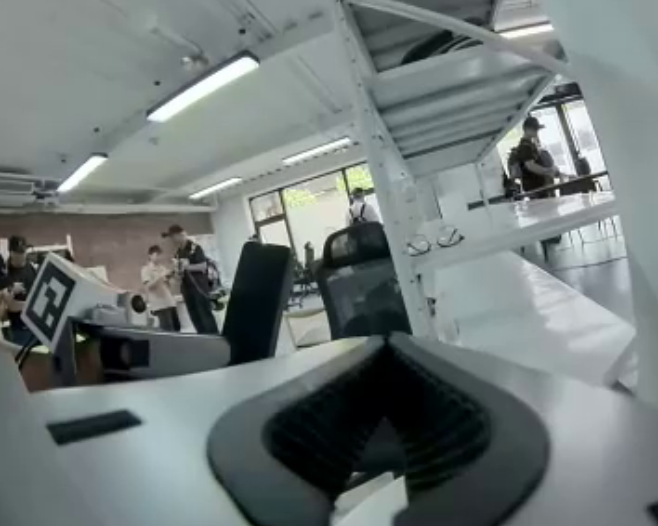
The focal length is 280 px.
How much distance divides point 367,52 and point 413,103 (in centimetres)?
51.2

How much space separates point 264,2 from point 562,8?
7.175 ft

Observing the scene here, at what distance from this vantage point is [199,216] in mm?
5104

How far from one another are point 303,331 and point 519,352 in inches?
62.14

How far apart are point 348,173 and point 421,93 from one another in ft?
11.251

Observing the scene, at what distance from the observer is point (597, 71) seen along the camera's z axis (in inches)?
10.10

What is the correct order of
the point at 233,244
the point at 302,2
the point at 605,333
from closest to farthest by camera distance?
the point at 605,333 → the point at 302,2 → the point at 233,244

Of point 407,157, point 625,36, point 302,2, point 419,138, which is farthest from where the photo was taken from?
point 302,2

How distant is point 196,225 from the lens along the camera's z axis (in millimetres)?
5080

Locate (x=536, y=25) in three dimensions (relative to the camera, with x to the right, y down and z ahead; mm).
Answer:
(2923, -3433, 2413)

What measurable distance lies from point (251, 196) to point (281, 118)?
1.560m

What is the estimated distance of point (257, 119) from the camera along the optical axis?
3.438 m

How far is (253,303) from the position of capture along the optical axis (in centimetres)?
23.2

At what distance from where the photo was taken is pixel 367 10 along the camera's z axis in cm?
71.9

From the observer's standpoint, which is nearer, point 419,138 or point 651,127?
point 651,127

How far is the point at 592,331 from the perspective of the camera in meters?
0.639

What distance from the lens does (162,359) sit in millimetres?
188

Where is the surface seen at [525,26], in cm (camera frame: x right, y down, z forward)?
(273.9, -338.6, 248.3)

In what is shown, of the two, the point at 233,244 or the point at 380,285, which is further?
the point at 233,244

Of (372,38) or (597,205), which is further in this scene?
(372,38)

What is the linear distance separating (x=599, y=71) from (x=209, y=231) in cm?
555.6

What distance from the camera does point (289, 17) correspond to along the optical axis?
5.810 ft

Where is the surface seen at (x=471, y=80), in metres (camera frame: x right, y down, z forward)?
(0.393, -0.517, 0.619)
